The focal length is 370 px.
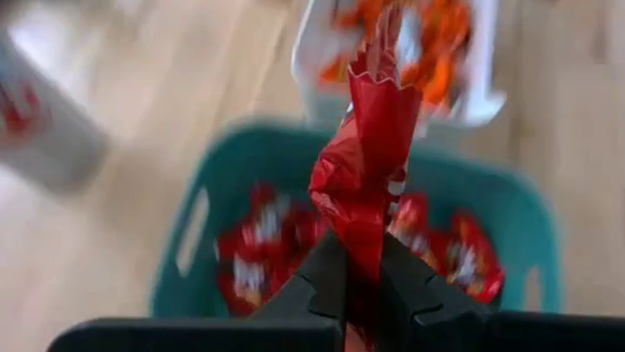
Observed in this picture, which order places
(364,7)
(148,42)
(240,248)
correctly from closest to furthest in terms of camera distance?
(240,248)
(364,7)
(148,42)

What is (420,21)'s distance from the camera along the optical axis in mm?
314

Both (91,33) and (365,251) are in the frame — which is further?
(91,33)

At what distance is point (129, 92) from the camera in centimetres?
33.0

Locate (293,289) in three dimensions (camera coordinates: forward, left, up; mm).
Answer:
(68, 3, -21)

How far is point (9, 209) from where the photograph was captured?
288mm

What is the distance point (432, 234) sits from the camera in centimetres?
24.1

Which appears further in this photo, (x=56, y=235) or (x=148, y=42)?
(x=148, y=42)

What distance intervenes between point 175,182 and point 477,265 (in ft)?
0.754

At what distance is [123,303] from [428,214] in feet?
0.735

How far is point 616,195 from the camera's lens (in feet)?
0.960

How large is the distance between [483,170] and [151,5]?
13.59 inches

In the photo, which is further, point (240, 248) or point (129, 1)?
point (129, 1)

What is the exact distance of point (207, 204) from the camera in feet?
0.747

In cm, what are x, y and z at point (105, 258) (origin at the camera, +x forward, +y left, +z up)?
(27.3, 15.2, -6.1)

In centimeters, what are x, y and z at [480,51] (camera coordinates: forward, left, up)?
(29.8, -13.6, 10.1)

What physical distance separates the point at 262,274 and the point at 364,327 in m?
0.154

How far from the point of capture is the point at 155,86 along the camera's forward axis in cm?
33.3

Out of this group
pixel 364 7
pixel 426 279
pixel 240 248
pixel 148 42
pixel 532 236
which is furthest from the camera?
pixel 148 42

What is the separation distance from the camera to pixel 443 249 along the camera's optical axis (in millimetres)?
240

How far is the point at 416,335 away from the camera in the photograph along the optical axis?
0.058 meters

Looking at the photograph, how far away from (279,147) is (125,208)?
140 mm

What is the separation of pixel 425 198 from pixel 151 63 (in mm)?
270
